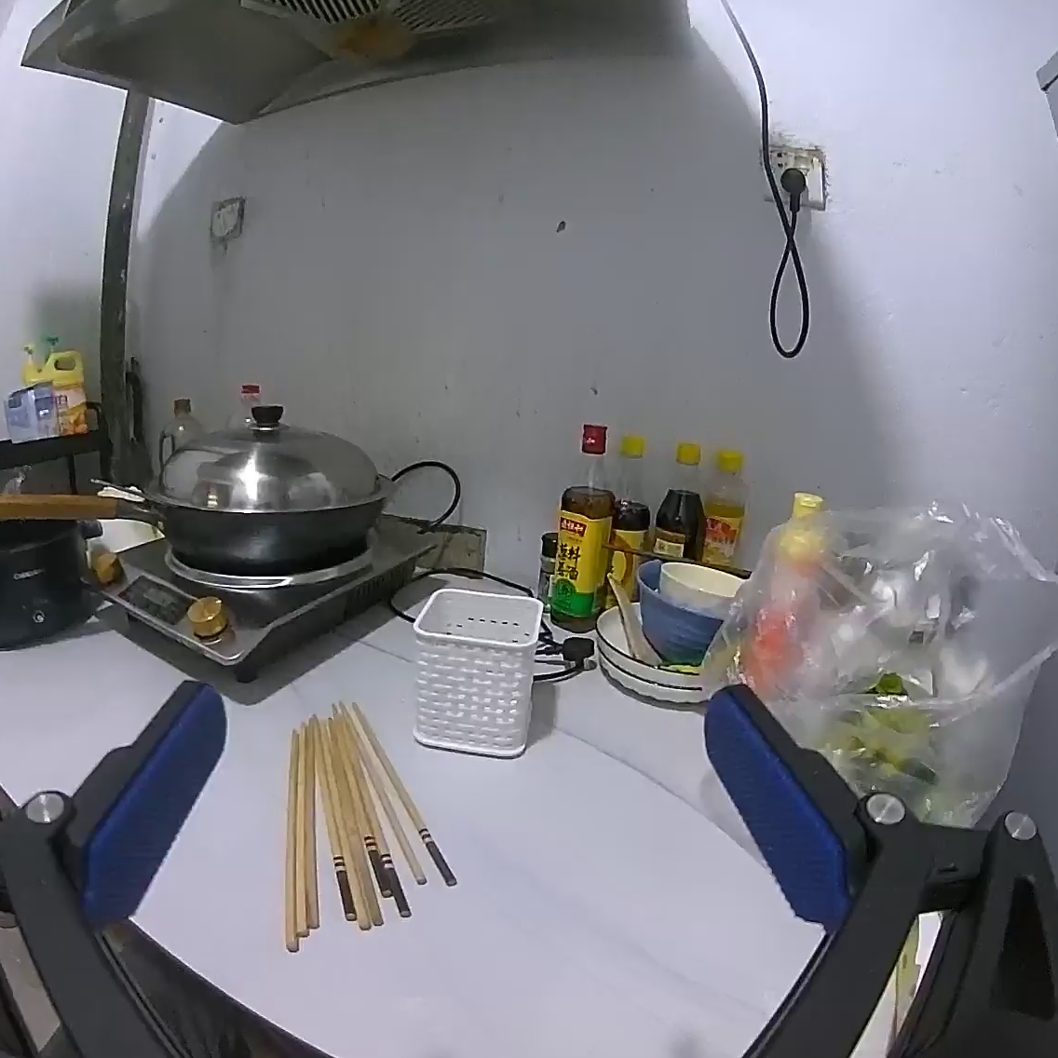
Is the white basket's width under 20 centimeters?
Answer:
Yes.
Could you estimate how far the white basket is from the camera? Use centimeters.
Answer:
~44.8 centimeters.
